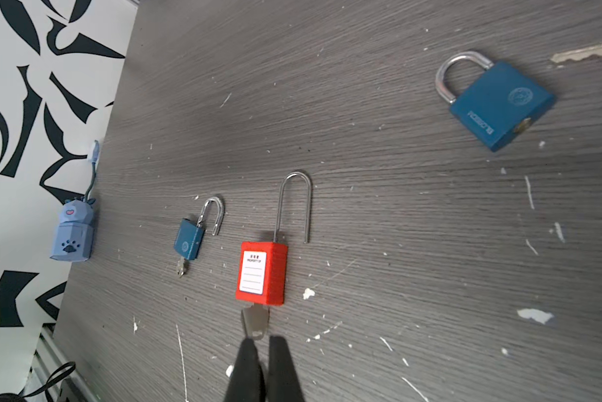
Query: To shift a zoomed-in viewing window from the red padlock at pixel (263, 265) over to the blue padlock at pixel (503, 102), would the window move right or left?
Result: right
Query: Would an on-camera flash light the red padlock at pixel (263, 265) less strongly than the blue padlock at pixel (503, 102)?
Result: yes
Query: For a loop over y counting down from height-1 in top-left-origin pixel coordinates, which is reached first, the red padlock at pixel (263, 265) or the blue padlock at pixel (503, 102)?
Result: the red padlock
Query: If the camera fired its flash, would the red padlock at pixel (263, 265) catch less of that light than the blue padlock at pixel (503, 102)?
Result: yes
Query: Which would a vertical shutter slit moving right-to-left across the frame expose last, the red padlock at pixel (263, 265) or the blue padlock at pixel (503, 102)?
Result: the red padlock
